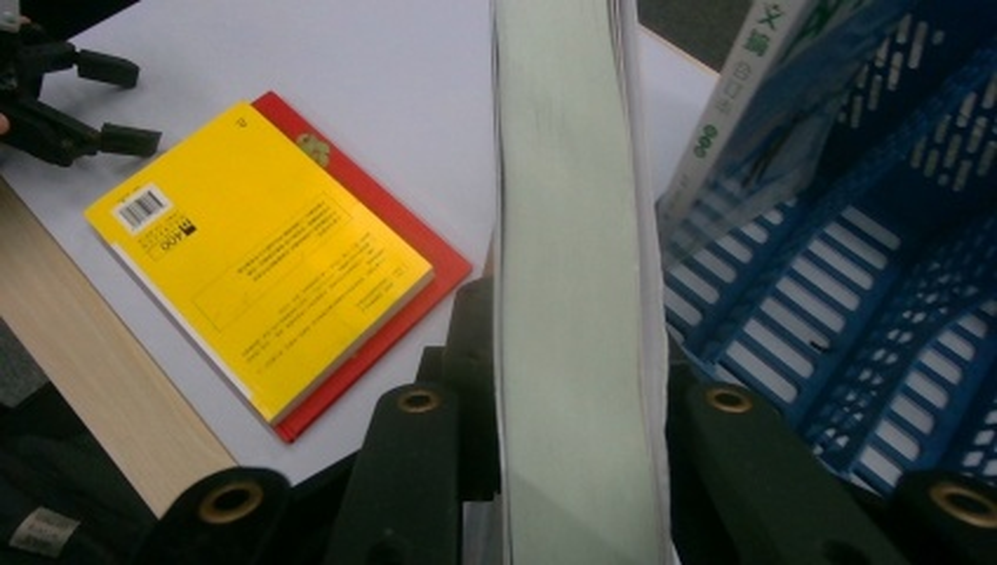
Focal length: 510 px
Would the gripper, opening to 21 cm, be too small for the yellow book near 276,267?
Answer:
no
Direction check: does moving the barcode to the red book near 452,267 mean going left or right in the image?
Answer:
right
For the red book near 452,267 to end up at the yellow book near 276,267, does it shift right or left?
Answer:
left
